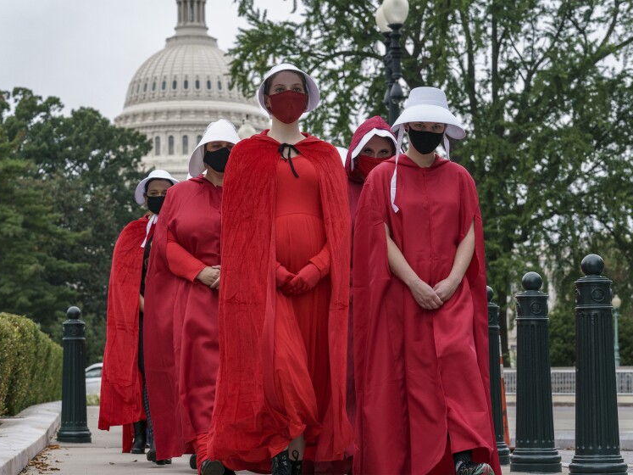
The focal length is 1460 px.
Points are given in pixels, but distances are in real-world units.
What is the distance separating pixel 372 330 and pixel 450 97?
26.4 metres

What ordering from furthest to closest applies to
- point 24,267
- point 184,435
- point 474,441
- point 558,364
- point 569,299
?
1. point 24,267
2. point 558,364
3. point 569,299
4. point 184,435
5. point 474,441

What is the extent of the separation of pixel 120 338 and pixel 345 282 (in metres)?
4.42

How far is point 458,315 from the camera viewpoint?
6.62m

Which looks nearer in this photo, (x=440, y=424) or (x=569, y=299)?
(x=440, y=424)

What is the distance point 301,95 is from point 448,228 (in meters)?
0.99

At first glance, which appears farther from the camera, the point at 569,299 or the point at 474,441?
the point at 569,299

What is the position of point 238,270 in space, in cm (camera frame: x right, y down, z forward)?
(-37, 15, 689)

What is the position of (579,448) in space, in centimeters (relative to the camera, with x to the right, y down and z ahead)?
(143, 115, 797)

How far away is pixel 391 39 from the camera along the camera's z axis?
63.5 feet

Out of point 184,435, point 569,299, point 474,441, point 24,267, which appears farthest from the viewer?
point 24,267

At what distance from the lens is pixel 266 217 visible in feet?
22.7

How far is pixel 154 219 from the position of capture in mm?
10872

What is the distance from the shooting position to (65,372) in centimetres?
1319

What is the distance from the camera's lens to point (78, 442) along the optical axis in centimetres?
1293

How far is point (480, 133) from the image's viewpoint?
106 ft

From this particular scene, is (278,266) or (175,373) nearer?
(278,266)

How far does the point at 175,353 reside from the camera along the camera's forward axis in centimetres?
798

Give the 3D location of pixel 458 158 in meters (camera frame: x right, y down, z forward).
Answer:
(3.21, -1.79, 33.00)

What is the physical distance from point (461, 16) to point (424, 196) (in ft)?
81.6

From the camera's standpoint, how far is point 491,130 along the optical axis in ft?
106

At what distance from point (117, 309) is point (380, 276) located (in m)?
4.64

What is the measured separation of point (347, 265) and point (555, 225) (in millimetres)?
26362
